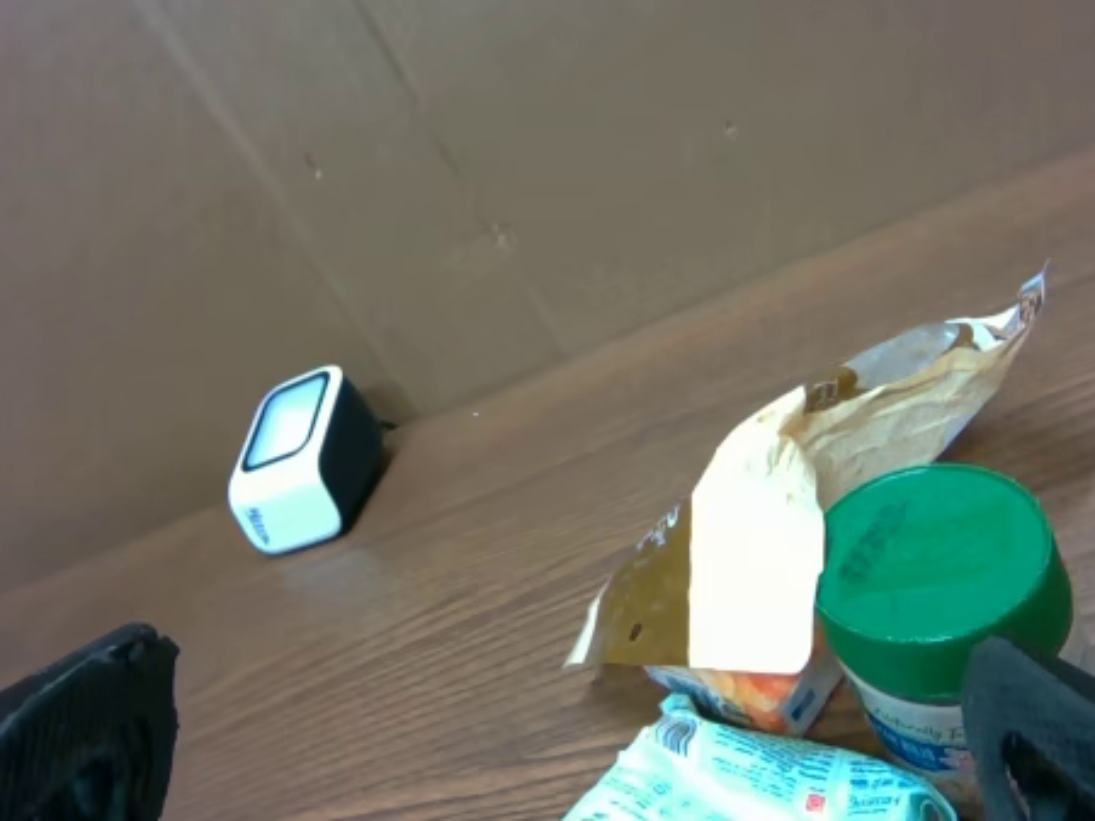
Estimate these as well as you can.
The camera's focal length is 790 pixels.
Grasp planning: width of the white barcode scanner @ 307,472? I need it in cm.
About 12 cm.
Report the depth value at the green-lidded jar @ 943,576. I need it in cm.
About 20 cm.
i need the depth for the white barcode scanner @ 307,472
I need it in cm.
About 56 cm.
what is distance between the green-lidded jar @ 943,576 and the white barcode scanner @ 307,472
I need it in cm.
About 47 cm.
